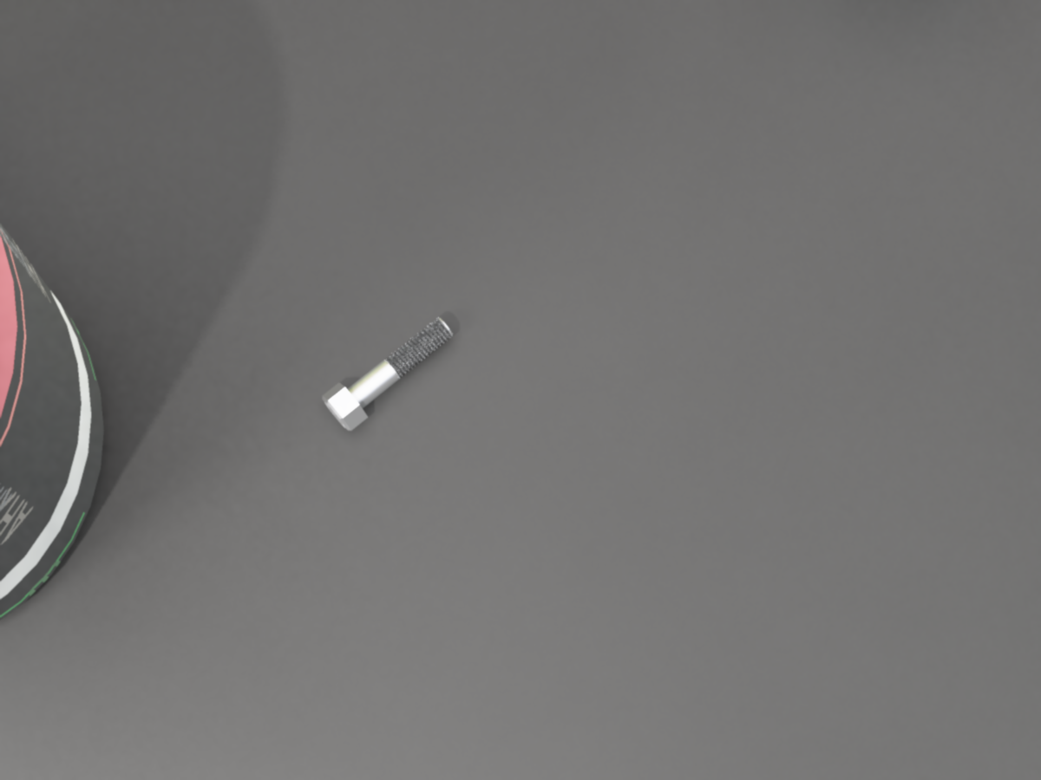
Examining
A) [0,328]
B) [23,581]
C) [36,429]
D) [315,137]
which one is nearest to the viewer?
[0,328]

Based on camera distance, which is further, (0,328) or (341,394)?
(341,394)

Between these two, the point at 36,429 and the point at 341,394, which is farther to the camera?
the point at 341,394

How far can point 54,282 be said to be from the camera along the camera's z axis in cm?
52.2

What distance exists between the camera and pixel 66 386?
468 mm

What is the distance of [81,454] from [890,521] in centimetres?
15.6

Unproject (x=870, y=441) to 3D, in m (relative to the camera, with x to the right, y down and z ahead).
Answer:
(0.069, 0.010, 0.515)

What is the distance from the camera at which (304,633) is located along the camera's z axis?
50.8 centimetres

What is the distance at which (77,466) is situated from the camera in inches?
19.16

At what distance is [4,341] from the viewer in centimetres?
41.3

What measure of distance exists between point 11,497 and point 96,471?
2.30 inches

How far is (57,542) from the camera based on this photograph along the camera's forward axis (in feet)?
1.621

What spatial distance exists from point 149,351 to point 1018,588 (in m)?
0.176

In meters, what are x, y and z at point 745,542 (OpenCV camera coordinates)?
(0.044, 0.030, 0.511)

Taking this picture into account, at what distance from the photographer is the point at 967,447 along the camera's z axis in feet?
1.689

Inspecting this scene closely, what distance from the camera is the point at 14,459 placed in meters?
0.438

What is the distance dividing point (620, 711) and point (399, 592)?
0.048 m

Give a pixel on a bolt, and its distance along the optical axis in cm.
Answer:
[383,375], 51.1 cm
